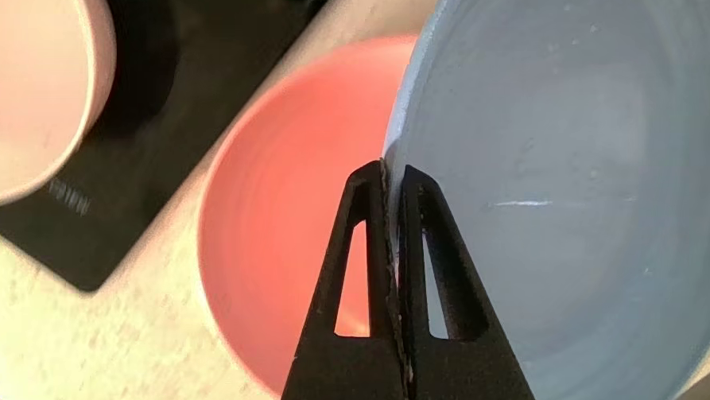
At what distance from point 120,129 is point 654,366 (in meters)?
0.255

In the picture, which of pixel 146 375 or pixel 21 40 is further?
pixel 146 375

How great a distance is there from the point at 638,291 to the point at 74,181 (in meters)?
0.261

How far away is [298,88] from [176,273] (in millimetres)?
123

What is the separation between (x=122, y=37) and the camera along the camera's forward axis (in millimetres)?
227

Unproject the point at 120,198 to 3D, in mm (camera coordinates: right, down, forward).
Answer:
(-116, -1, 251)

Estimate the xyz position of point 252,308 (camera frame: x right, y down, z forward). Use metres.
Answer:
(-0.052, 0.055, 0.259)

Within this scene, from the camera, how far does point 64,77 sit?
22.4cm

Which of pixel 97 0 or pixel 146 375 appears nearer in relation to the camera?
pixel 97 0

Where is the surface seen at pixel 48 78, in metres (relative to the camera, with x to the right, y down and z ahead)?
(-0.137, -0.054, 0.224)

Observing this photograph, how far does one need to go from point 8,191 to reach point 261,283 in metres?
0.119

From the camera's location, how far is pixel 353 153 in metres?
0.251

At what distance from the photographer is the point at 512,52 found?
0.538 feet

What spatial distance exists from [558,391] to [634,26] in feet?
0.451

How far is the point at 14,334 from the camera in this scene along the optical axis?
10.90 inches

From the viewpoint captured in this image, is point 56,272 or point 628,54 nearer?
point 628,54

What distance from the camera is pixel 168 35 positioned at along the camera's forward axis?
0.750 ft

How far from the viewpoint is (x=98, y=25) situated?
0.208m

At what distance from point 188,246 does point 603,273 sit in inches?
7.68

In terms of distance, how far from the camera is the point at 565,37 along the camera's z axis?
17.3 cm

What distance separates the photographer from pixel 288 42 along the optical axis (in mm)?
232
